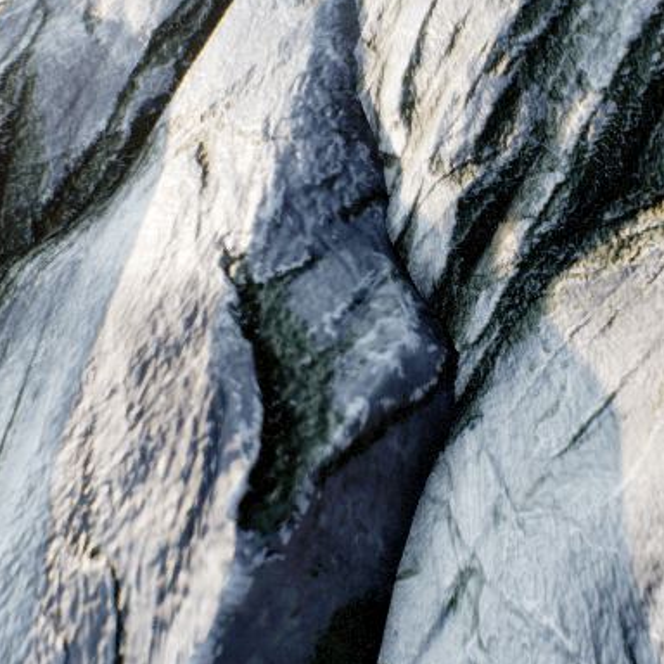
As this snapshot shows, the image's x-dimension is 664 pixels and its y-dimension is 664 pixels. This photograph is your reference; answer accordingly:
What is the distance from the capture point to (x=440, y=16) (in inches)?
140

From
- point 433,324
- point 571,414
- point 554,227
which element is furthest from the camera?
point 433,324

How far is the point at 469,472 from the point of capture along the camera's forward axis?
3.25 metres

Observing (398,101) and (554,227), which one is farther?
(398,101)

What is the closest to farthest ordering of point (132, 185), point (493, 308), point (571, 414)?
point (571, 414) < point (493, 308) < point (132, 185)

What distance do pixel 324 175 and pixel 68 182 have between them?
4609 millimetres

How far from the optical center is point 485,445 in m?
3.21

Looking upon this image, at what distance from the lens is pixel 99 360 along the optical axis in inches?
174

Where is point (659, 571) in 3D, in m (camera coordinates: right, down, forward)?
(1.28, 0.92, 2.21)

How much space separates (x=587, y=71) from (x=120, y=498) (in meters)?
3.65

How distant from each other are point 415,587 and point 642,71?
10.2ft

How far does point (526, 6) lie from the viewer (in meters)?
2.96

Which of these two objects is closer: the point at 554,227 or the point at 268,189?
the point at 554,227

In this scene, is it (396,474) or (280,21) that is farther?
(280,21)

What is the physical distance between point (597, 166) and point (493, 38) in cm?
102

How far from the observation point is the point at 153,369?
386 cm

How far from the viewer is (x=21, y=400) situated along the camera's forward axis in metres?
5.25

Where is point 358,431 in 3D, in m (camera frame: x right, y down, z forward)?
(0.16, 0.51, 3.07)

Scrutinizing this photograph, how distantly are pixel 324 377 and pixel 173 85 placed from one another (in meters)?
5.71

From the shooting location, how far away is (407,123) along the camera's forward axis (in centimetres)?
374

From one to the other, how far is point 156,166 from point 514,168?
165 inches

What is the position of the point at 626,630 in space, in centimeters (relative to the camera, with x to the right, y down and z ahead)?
(116, 115, 226)

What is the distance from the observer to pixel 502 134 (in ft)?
10.3
